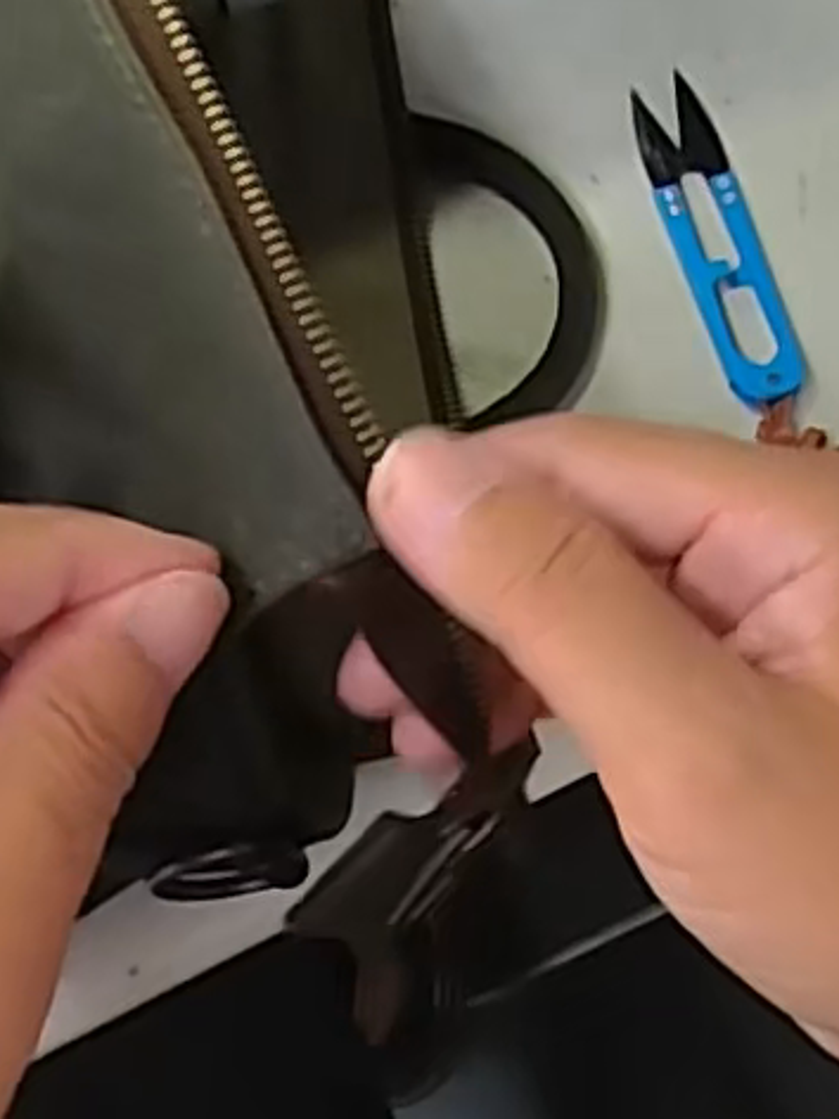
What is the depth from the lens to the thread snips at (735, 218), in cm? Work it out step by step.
Edge pixels: (635, 91), (762, 410)
Actual size parallel to the image plane ≈ 8.8 cm
Size in the image = √((762 − 635)² + (410 − 91)²) = 343 px
Focal length ≈ 1370 px
Depth = focal length × actual size / size in the image = 1370 × 8.8 / 343 = 35.1 cm
